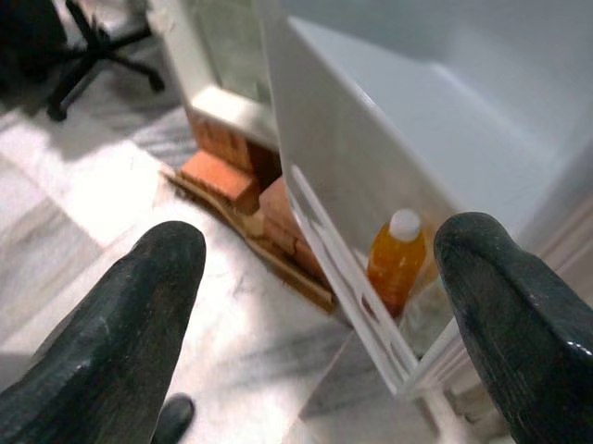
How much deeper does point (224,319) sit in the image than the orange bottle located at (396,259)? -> 44.6 cm behind.
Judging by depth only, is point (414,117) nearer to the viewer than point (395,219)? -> yep
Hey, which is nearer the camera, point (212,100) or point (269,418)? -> Point (269,418) is nearer the lens.
